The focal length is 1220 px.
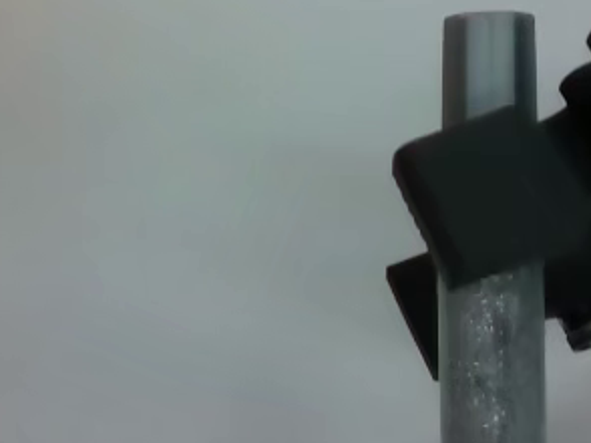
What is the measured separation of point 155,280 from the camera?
258 millimetres

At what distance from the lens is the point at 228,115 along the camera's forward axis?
0.265 meters

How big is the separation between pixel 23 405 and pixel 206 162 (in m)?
0.064

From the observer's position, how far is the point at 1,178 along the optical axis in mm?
260

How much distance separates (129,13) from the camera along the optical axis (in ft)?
0.883

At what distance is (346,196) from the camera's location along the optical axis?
26.4 centimetres

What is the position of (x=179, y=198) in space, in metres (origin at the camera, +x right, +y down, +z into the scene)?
(-0.025, -0.005, 0.261)

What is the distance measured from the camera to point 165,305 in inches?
10.12

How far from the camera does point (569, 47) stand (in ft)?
0.893

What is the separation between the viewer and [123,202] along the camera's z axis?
26.0 centimetres

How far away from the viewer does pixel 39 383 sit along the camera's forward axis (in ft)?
0.829

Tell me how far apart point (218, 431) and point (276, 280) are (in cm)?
3.3

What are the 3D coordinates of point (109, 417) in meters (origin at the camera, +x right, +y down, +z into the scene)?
(-0.038, 0.040, 0.252)

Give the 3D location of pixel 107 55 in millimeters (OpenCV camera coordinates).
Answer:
(-41, -37, 267)
